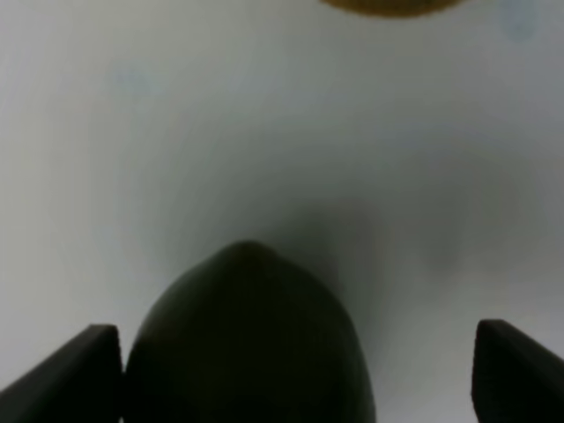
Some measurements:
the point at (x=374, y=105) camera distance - 5.5 inches
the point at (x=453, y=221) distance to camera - 5.9 inches
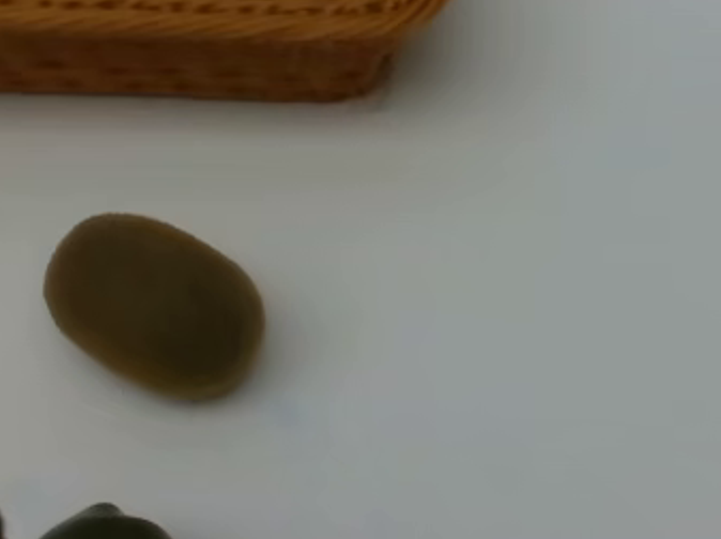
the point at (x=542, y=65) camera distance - 22.3 inches
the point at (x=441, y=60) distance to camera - 22.4 inches
